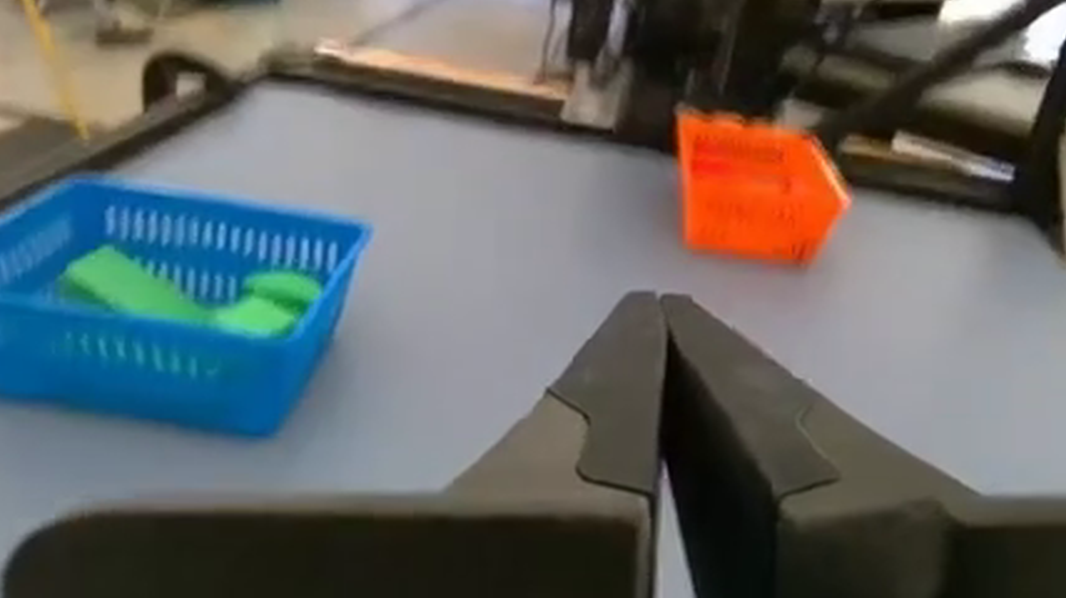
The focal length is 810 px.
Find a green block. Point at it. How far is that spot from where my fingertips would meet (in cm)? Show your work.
Where the fingertips would meet: at (654, 338), depth ~ 11.0 cm
Green block: at (105, 280), depth ~ 37.1 cm
Ahead = object depth - fingertip depth = 37.1 - 11.0 = 26.1 cm
Right of the fingertips ~ -22.9 cm
Down from the fingertips ~ 1.9 cm
Total distance = sqrt(ahead**2 + right**2 + down**2) = sqrt(26.1**2 + (-22.9)**2 + 1.9**2) = 34.8 cm
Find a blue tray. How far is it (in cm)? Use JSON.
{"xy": [43, 350], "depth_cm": 31.1}
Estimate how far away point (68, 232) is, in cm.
39.1
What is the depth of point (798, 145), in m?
0.67
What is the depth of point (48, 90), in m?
3.10
